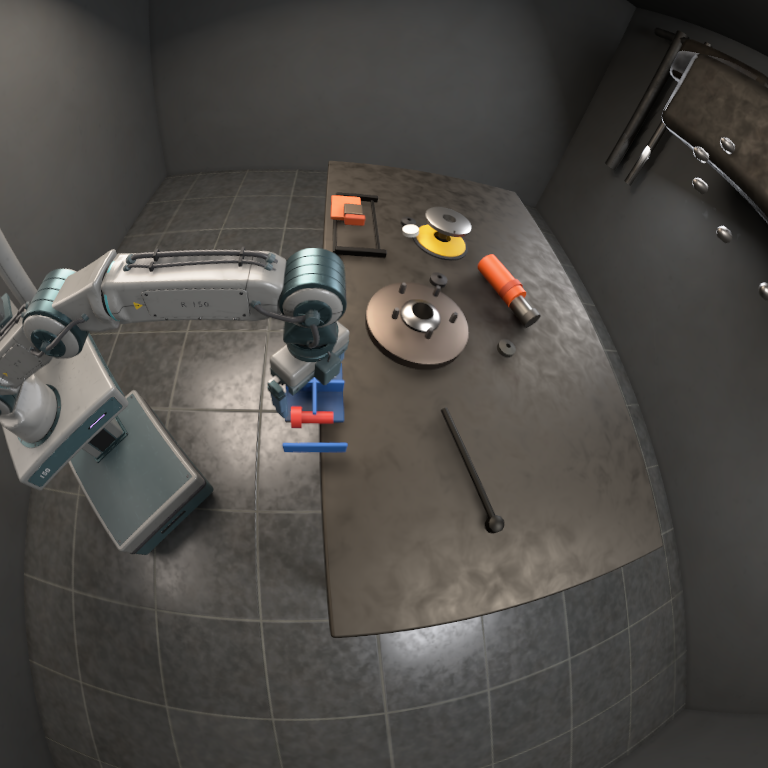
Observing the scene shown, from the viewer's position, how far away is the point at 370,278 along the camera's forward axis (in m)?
0.912

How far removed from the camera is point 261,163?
2.459 m

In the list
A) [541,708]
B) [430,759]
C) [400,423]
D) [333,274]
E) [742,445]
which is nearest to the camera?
[333,274]

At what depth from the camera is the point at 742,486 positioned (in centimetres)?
110.0

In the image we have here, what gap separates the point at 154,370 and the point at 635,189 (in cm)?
331.0

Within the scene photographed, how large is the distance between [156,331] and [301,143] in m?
1.979

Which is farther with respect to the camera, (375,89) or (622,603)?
(375,89)

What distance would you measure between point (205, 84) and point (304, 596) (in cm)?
335.3

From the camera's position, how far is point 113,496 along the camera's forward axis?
0.934m

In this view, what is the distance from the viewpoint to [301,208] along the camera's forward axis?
7.446 ft

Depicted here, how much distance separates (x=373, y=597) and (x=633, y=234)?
272.8 cm

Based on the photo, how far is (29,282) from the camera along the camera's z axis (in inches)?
17.21

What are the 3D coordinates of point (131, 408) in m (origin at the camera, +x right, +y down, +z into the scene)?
(-0.994, 0.096, 1.107)

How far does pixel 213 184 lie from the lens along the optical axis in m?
2.304

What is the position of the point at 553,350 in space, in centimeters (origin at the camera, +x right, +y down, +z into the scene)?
(49.2, -9.7, 91.9)

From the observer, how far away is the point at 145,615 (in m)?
0.933

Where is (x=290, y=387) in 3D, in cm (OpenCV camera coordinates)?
(-12.3, 0.5, 44.2)

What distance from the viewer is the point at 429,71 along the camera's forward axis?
6.117 ft

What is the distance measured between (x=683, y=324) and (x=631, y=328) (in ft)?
1.531

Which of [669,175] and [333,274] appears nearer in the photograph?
[333,274]

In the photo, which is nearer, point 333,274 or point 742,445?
point 333,274

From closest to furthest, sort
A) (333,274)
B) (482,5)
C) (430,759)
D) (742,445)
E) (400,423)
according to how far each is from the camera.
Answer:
(333,274)
(400,423)
(430,759)
(742,445)
(482,5)

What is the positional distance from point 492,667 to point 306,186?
130.48 inches
